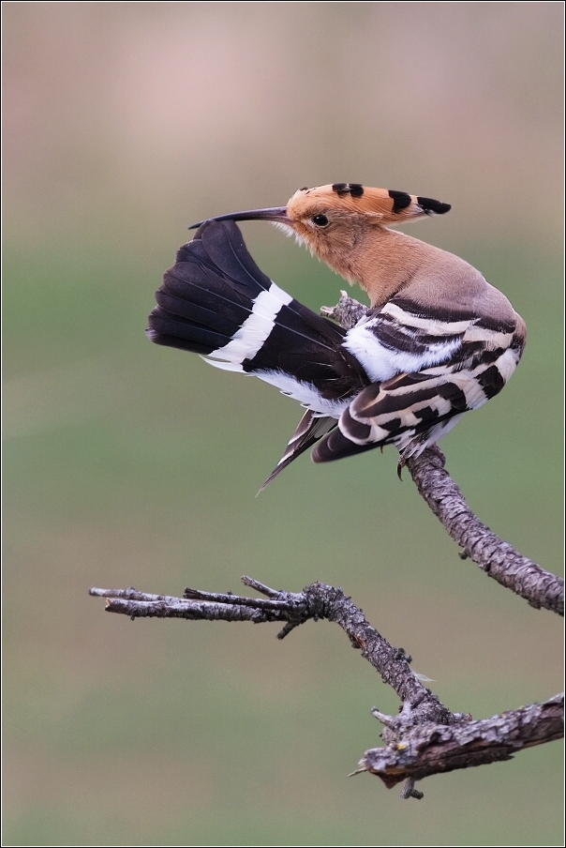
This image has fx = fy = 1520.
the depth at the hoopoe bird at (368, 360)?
Approximately 74.8 centimeters.
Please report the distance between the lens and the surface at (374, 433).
Approximately 69.1 centimeters.
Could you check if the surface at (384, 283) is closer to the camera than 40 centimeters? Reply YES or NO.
NO
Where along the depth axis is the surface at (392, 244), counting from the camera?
Roughly 84.4 centimeters.
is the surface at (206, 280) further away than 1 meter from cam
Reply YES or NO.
NO
